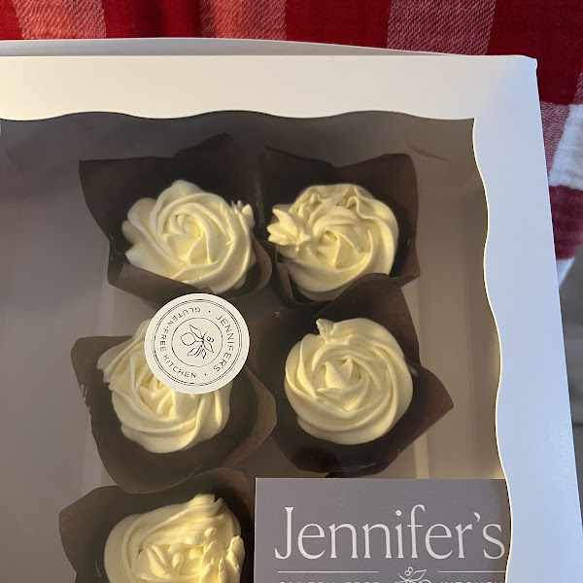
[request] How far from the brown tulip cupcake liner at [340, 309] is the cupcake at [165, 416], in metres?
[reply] Looks like 0.092 metres.
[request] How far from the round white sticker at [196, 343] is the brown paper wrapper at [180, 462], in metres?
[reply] Looks like 0.052 metres.
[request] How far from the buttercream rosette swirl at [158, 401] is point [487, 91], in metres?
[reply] Looks like 0.201 metres.
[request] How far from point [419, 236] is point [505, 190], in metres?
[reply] Looks like 0.051 metres.
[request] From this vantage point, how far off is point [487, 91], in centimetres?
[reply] 46.7 centimetres or so.
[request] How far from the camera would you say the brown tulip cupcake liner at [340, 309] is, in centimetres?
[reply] 47.0 centimetres or so.
